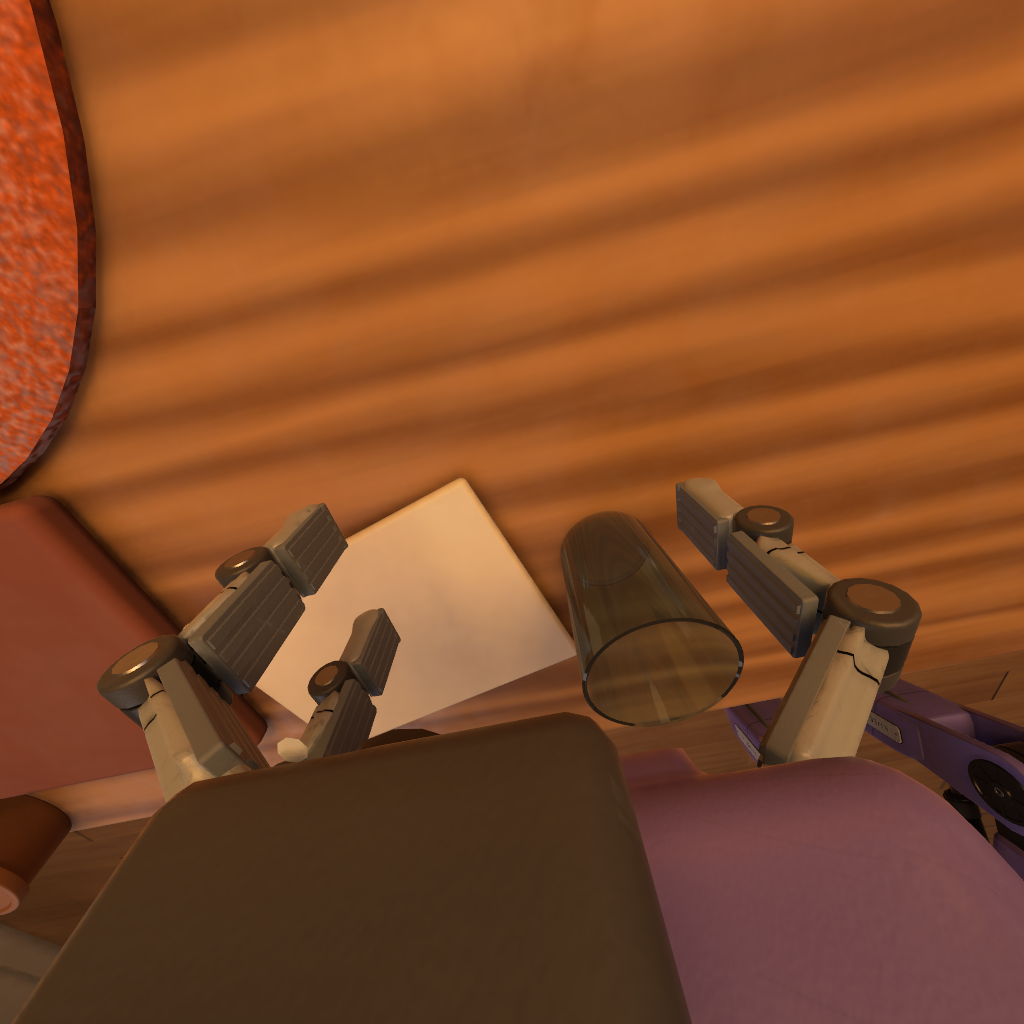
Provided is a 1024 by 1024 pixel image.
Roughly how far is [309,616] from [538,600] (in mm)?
149

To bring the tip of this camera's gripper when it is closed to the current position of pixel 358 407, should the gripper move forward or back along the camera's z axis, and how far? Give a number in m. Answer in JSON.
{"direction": "forward", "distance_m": 0.038}

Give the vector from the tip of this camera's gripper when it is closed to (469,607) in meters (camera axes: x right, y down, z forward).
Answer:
(-0.029, 0.050, 0.094)

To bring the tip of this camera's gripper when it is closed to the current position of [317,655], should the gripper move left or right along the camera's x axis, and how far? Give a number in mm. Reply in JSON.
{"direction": "left", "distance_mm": 137}

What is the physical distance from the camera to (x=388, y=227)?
15.8 centimetres

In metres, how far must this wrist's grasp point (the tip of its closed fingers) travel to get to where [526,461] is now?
0.069

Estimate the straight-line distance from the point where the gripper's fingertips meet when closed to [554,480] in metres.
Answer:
0.072

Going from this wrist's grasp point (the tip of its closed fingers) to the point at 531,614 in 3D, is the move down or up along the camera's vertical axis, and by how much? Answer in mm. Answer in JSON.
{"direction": "down", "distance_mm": 56}

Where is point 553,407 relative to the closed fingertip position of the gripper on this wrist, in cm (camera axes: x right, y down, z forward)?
(2.0, -6.6, 4.2)

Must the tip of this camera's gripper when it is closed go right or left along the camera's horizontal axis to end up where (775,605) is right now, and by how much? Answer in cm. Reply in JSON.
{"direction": "right", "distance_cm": 6.5}

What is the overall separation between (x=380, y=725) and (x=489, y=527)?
0.204m

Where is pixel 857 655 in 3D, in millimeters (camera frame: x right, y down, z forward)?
(68, 28, 74)

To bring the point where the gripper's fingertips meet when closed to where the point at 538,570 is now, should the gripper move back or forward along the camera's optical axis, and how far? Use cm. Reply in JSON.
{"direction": "forward", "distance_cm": 9.2}

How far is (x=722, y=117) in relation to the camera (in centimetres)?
14.6

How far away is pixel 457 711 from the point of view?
311mm

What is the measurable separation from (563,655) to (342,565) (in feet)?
0.533

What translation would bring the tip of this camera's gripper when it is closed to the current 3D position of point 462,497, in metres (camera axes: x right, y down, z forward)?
(-0.029, -0.020, 0.056)

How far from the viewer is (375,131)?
14.4 centimetres

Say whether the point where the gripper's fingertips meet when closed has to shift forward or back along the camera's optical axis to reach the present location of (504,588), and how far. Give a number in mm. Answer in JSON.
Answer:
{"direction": "forward", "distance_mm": 87}

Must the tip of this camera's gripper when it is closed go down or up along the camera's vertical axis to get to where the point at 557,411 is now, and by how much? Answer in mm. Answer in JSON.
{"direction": "up", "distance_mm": 65}
